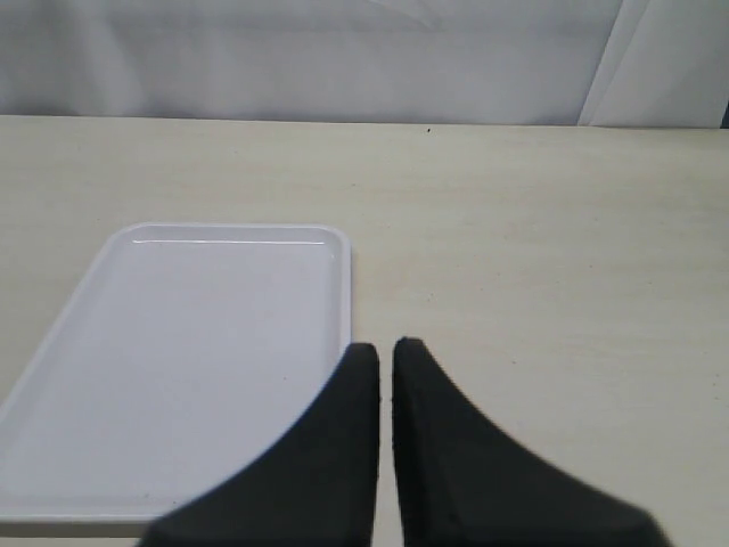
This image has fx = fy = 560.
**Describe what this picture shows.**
An empty, shallow white tray with rounded corners sits on the left side of a pale wooden tabletop, with two dark gripper fingers reaching in from the bottom and a light grey sheet-like backdrop behind.

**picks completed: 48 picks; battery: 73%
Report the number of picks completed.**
48 picks have been completed.

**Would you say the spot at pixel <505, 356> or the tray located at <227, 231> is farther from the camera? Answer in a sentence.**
The tray located at <227, 231> sits farther back.

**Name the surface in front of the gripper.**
It is a pale, light wood-coloured tabletop.

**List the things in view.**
A white tray, a pale tabletop, two dark gripper fingers and a light grey backdrop.

